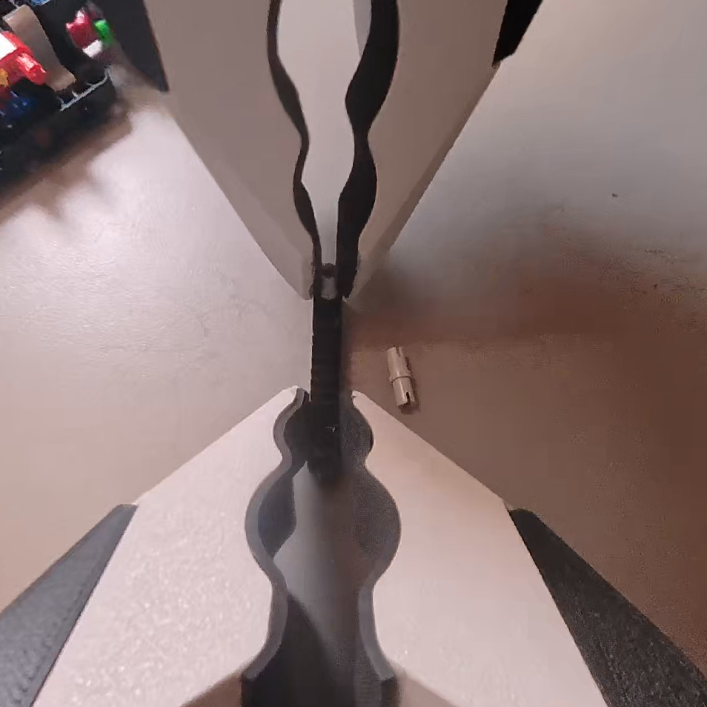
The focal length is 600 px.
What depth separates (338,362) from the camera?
0.525 ft

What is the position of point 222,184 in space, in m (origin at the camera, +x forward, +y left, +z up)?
(0.130, 0.028, 0.033)

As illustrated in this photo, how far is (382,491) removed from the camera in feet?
0.321

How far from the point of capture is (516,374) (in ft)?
0.535

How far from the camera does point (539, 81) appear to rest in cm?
20.9

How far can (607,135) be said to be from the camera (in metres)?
0.199

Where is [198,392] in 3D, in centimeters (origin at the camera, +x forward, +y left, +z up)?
(16.0, 4.3, -1.2)

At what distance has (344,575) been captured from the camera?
138 millimetres

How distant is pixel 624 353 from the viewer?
6.53 inches

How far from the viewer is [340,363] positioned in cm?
16.2

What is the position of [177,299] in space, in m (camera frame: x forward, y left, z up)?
(0.173, 0.051, 0.013)

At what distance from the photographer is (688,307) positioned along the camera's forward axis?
0.565 feet
